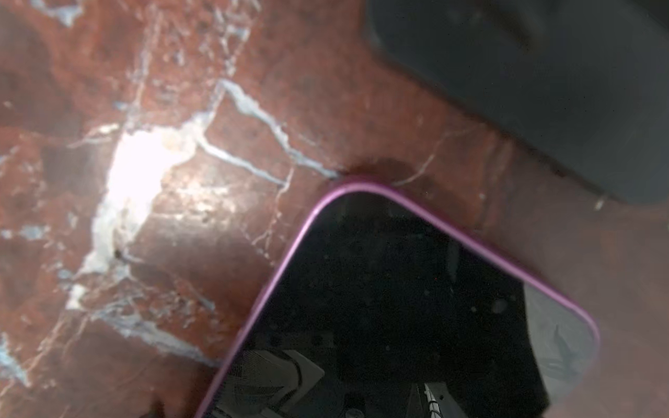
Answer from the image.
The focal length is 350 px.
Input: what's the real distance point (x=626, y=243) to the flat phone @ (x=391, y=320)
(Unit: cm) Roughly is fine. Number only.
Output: 6
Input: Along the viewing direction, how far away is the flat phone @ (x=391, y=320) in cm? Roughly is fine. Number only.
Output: 8
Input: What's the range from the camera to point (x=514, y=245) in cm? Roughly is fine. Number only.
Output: 8
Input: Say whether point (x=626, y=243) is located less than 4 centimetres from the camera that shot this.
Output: nope
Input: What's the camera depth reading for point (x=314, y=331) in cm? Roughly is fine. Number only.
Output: 8
